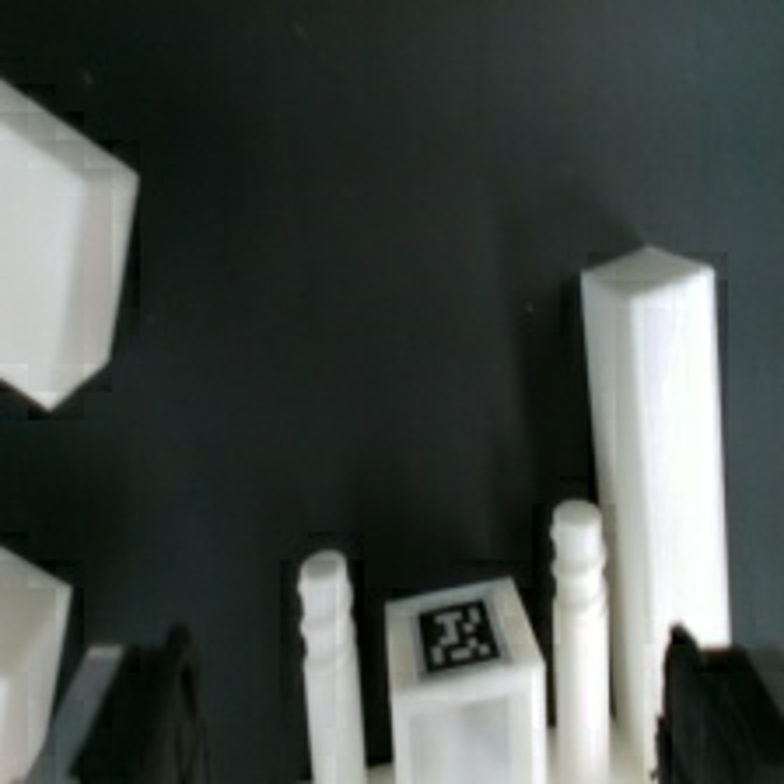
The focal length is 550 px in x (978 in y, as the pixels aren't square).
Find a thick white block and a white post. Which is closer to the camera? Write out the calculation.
Thick white block: pixel (68, 204), depth ≈ 11.8 cm
White post: pixel (323, 589), depth ≈ 14.5 cm
Comparison: 11.8 < 14.5
Closer to the camera: thick white block
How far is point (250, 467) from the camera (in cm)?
16.0
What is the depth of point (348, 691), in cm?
14.8
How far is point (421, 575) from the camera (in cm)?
16.7
